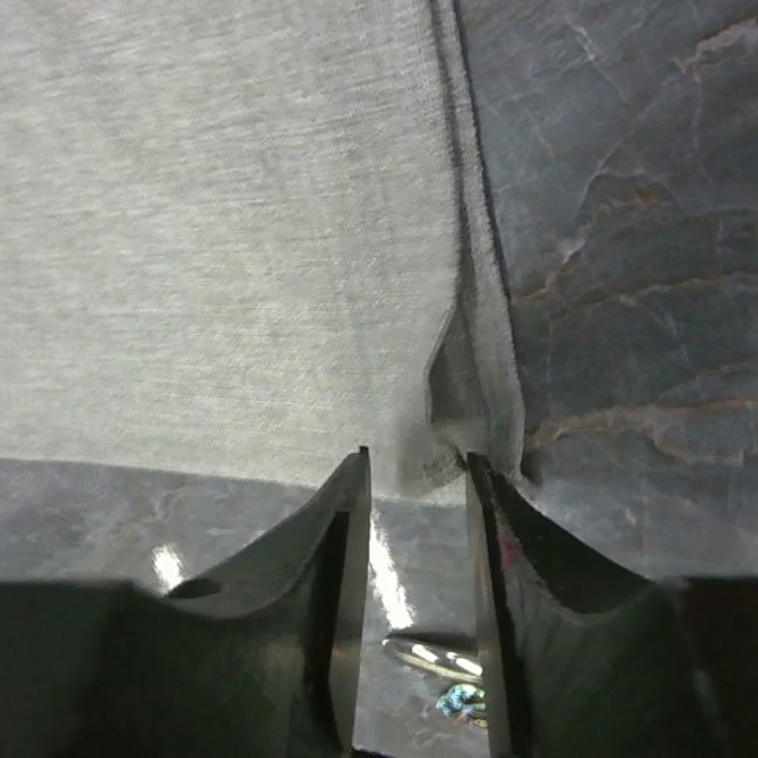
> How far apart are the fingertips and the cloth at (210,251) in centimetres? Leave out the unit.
7.6
